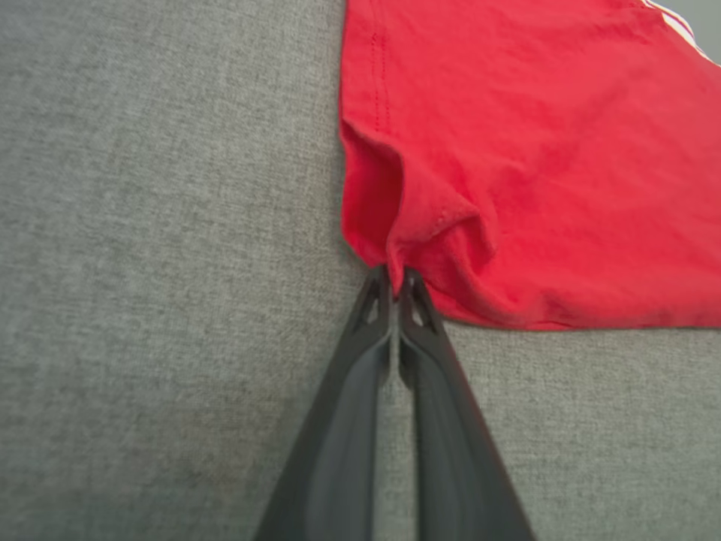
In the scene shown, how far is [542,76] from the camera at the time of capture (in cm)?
17.3

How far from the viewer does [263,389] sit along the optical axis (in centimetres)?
9.1

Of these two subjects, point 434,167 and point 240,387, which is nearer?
point 240,387

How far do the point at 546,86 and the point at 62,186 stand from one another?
19.3 cm

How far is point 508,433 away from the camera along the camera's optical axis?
107 millimetres

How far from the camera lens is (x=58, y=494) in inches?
2.94

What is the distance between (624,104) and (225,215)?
0.720 ft

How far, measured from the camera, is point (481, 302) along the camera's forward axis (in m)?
0.113

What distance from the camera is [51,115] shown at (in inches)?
3.69

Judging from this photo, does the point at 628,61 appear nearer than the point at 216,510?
No

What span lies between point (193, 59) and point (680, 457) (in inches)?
8.49

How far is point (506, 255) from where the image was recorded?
126mm

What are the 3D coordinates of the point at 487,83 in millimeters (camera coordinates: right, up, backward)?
(56, 83, -157)

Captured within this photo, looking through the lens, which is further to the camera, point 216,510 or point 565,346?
point 565,346

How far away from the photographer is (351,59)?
131mm

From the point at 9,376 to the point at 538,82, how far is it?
21.5 centimetres

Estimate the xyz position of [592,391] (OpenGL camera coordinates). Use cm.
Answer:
(7.8, -4.1, -11.9)

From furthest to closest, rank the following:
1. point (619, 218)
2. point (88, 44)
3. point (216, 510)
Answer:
point (619, 218)
point (88, 44)
point (216, 510)

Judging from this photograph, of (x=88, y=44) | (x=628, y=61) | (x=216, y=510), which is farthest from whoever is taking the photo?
(x=628, y=61)

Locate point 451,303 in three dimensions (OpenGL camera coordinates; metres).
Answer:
(0.028, -0.010, -0.114)

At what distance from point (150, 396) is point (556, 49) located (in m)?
0.239

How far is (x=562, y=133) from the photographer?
15.6 centimetres
